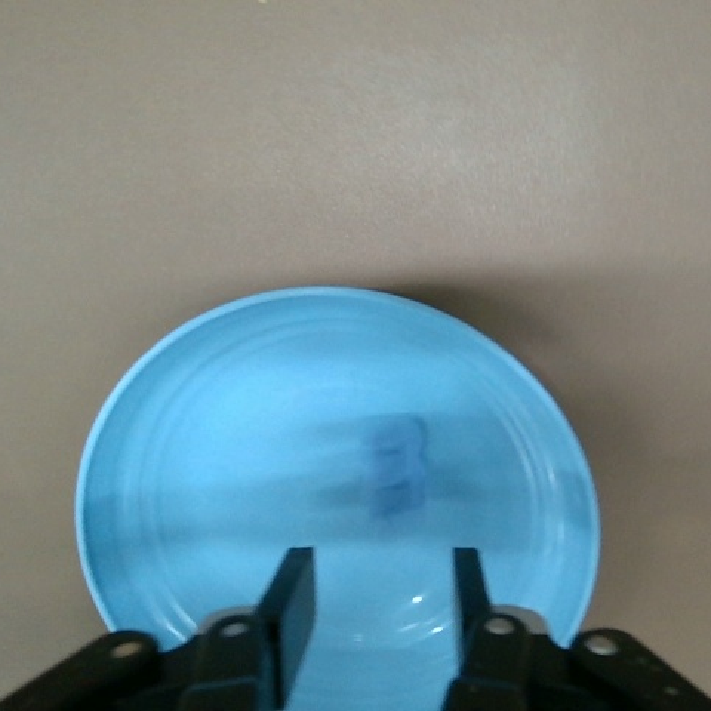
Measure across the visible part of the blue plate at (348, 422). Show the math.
Actual size ≈ 19.2 cm
Opposite edges: (77, 499), (594, 499)
Size in the image = 594 - 77 = 517 px
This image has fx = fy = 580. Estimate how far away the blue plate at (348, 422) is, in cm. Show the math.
Depth = focal length × actual size / size in the image = 580 × 19.2 / 517 = 21.5 cm
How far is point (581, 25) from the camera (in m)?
0.195
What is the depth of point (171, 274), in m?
0.217
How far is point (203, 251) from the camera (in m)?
0.215
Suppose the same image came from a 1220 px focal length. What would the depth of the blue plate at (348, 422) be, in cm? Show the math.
Depth = focal length × actual size / size in the image = 1220 × 19.2 / 517 = 45.3 cm
